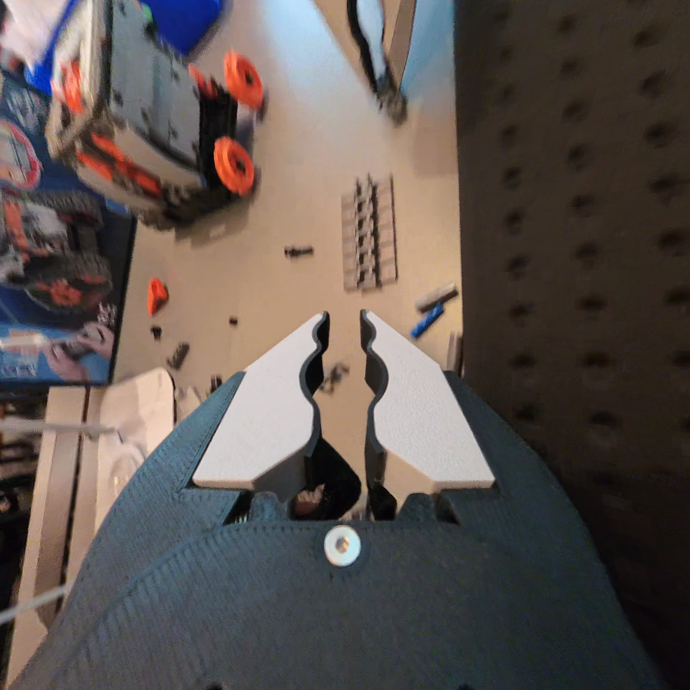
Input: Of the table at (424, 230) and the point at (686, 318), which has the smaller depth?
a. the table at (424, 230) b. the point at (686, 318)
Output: b. the point at (686, 318)
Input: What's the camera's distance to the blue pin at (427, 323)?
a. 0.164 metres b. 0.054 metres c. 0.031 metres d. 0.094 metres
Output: a. 0.164 metres
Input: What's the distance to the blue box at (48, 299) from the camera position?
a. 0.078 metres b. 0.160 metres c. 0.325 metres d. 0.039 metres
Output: c. 0.325 metres
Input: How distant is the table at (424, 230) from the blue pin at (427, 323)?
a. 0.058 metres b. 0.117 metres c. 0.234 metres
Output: a. 0.058 metres
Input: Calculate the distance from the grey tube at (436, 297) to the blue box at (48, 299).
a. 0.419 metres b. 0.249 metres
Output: a. 0.419 metres
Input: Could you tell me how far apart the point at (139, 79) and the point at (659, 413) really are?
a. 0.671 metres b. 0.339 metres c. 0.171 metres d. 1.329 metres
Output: b. 0.339 metres
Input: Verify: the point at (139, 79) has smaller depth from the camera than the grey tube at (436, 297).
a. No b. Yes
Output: a. No
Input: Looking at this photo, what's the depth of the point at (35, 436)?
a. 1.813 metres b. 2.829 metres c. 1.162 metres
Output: b. 2.829 metres
